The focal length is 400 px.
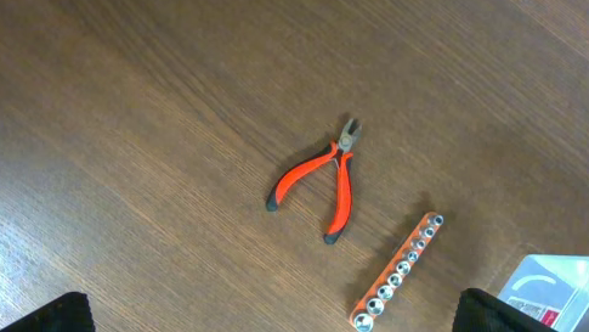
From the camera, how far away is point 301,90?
365mm

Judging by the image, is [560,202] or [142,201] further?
[560,202]

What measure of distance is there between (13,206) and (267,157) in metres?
0.225

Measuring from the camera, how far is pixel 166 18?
363mm

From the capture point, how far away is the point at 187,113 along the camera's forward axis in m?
0.353

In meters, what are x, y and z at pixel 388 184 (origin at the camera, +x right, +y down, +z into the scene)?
(0.084, 0.017, 0.360)

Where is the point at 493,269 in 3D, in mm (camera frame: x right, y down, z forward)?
(179, 93, 359)

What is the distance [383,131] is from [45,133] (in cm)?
30.3

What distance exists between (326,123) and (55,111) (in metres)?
0.244

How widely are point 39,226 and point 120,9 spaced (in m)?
0.209

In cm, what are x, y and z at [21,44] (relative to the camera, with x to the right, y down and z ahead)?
(-25.0, -11.1, 34.9)

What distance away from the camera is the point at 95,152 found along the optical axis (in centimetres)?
34.1

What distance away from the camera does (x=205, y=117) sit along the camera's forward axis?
0.354 meters

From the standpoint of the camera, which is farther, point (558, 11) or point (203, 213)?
point (558, 11)

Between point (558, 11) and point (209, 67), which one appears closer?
point (209, 67)

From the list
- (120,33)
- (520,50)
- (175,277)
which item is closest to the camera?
(175,277)

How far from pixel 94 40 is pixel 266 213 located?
0.733 feet

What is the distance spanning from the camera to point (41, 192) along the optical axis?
1.091 feet

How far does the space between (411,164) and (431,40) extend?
0.122 metres

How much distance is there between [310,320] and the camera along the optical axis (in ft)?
1.111

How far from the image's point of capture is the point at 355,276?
34.7 centimetres

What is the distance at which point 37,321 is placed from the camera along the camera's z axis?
0.239 ft

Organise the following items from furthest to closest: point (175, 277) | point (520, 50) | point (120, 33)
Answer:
point (520, 50) → point (120, 33) → point (175, 277)
